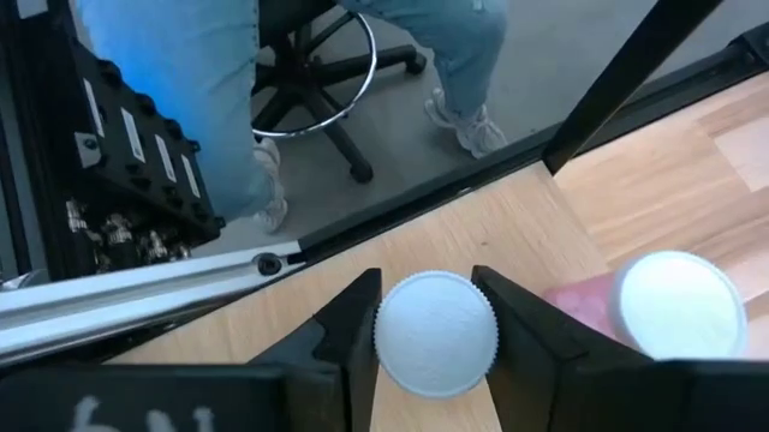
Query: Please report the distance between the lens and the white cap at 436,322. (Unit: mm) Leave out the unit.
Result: 84
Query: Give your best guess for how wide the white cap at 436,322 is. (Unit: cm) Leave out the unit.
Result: 2.6
